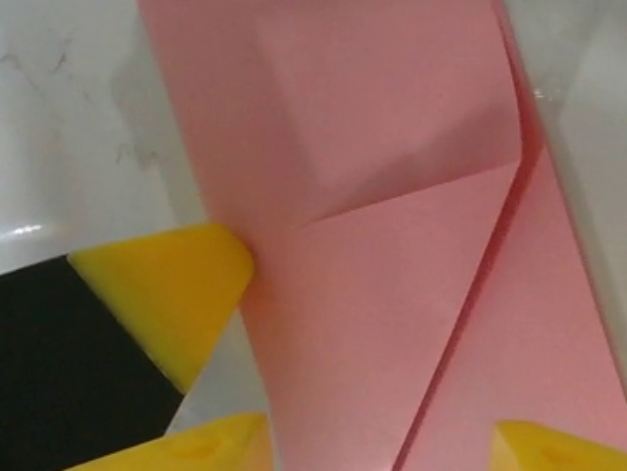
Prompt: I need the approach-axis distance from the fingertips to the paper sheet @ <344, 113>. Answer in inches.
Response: 2.2 in

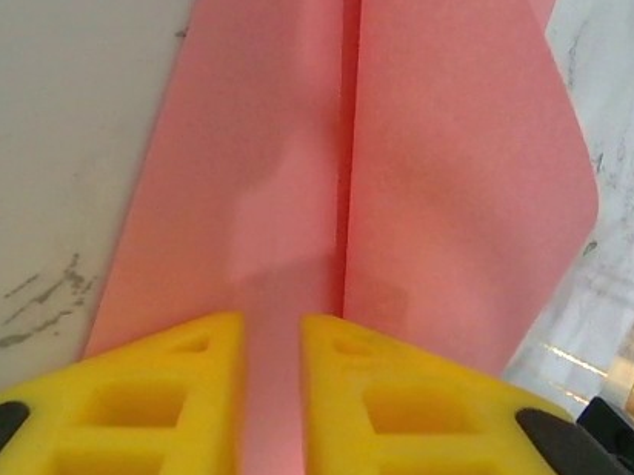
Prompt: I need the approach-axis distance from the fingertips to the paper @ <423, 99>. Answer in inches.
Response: 1.0 in

